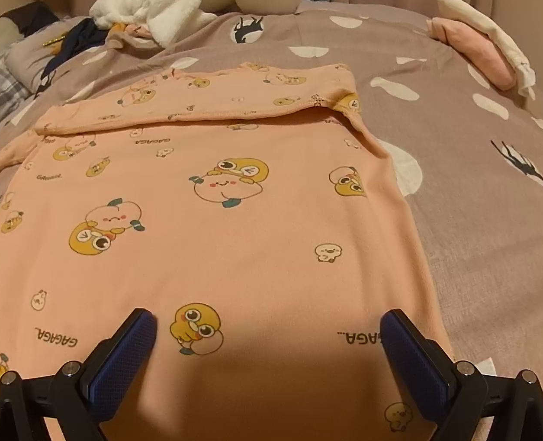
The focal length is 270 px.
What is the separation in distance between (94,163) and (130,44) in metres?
0.430

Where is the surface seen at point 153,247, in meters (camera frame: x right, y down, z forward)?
(-0.055, 0.012, 0.117)

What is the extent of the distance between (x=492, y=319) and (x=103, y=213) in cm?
21.2

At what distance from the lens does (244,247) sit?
11.7 centimetres

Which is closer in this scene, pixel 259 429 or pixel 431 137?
pixel 259 429

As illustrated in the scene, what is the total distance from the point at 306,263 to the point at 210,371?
5.8cm

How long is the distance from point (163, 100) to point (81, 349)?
0.243m

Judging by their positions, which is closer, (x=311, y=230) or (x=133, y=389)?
(x=133, y=389)

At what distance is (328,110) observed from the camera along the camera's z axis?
19.7 centimetres

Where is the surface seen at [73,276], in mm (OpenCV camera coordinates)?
(-98, 26, 103)

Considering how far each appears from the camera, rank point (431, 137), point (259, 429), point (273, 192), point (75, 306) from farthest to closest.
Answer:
point (431, 137) → point (273, 192) → point (75, 306) → point (259, 429)

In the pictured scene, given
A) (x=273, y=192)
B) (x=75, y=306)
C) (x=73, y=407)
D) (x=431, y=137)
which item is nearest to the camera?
(x=73, y=407)

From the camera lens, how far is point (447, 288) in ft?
0.331

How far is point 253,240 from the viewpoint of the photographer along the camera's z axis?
0.119 m

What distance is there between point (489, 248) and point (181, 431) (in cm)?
17.2

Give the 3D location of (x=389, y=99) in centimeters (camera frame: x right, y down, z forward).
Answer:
(12.6, -13.1, 24.4)

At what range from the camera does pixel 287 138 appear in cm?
17.5

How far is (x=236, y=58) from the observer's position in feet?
1.095

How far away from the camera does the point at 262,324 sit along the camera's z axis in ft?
0.304

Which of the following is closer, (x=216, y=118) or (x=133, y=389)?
(x=133, y=389)

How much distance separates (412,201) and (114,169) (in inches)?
7.63

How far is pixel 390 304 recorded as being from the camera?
9.7 centimetres

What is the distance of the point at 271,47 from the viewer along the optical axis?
1.184ft
